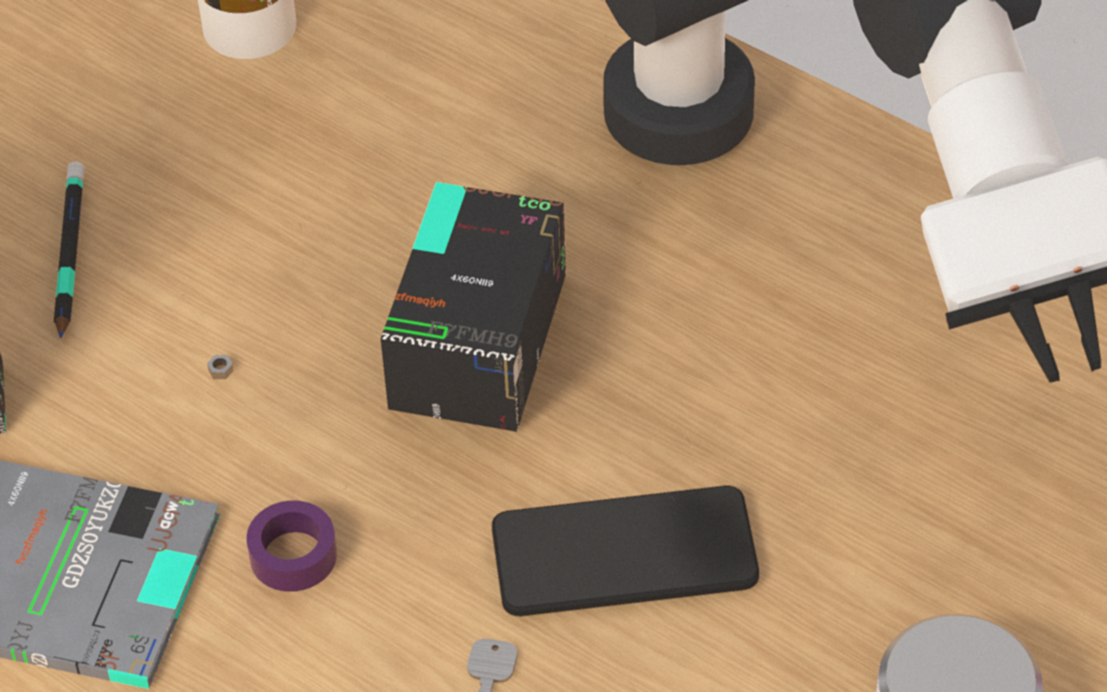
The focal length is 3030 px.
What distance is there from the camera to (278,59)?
1.918 metres

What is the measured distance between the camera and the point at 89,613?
64.44 inches

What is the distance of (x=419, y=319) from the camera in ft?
5.551

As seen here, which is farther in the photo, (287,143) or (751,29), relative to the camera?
(751,29)

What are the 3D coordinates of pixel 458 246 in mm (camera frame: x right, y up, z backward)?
(-54, 57, -1726)

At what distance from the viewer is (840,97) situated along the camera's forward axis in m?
1.885

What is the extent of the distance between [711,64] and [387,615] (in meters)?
0.405

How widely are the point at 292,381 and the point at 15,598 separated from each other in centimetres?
21.1

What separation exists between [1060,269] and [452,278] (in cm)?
35.0

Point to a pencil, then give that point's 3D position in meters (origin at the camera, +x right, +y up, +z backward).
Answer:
(68,246), at (-0.290, 0.059, -1.808)

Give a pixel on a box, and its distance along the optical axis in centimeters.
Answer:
(474, 306), 169.7 centimeters

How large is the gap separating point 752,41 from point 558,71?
3.837ft

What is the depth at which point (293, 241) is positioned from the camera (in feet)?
5.968

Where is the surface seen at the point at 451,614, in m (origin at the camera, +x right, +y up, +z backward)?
(-0.056, -0.146, -1.643)

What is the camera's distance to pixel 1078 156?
9.638ft

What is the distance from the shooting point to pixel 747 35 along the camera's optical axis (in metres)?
3.055

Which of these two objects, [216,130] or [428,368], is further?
[216,130]

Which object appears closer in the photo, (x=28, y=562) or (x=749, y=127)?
(x=28, y=562)

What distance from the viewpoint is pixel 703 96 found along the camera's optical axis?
1833 millimetres
